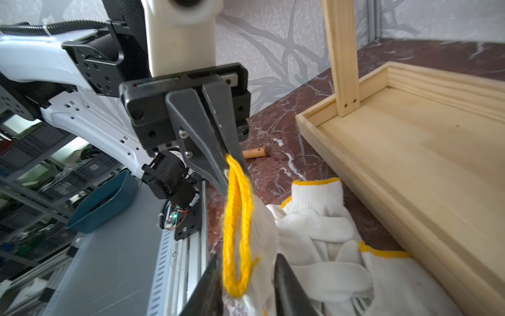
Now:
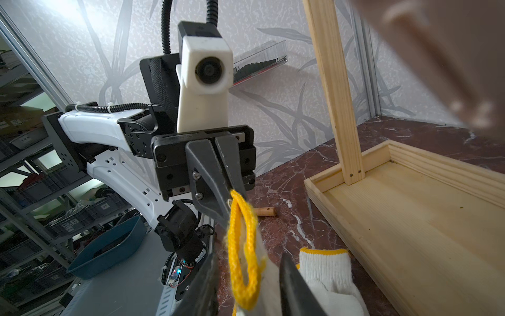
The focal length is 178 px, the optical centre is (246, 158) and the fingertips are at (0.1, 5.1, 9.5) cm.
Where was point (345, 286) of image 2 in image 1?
[336, 210]
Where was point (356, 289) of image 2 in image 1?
[347, 211]
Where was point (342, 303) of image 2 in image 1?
[333, 225]
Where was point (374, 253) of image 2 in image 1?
[366, 177]
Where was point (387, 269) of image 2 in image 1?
[379, 189]
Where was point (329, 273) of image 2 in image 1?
[321, 201]
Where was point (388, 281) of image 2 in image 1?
[380, 201]
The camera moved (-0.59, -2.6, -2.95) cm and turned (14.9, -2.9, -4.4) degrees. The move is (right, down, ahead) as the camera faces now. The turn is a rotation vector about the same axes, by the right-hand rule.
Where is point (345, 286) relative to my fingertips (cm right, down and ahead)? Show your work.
In image 1: (336, 210)
Lens distortion: small
Without the rotation = (336, 210) rotated by (-14.9, 2.9, 4.4) degrees = (353, 277)
Disparity in y = 277 - 286 = -9 px, too small to triangulate
Estimated depth ≈ 24.8 cm
Right of the camera ≈ 13.8 cm
Down from the camera ≈ 16.6 cm
From the fingertips = (right, down, depth) - fingertips = (13.8, 16.6, 24.8) - (0.1, 5.1, 9.5) = (13.7, 11.5, 15.3) cm
Between the fingers? no
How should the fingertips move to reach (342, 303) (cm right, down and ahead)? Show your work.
In image 1: (333, 225)
Lens distortion: small
Without the rotation = (333, 225) rotated by (-14.9, 2.9, 4.4) degrees = (351, 297)
Disparity in x = 351 - 342 = 9 px, too small to triangulate
Estimated depth ≈ 22.7 cm
Right of the camera ≈ 12.2 cm
Down from the camera ≈ 17.2 cm
From the fingertips = (right, down, depth) - fingertips = (12.2, 17.2, 22.7) - (0.1, 5.1, 9.5) = (12.1, 12.1, 13.2) cm
Between the fingers? no
